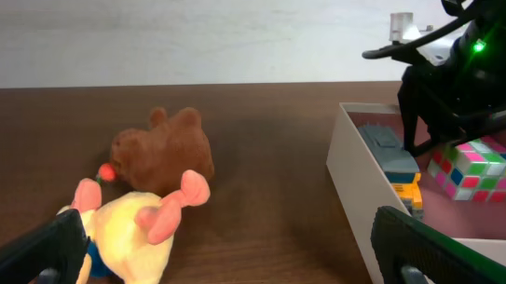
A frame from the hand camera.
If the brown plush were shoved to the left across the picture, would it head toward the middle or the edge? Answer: The edge.
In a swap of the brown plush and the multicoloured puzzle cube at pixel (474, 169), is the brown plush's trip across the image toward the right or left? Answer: Right.
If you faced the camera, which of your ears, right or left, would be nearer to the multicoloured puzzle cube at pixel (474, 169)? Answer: Left.
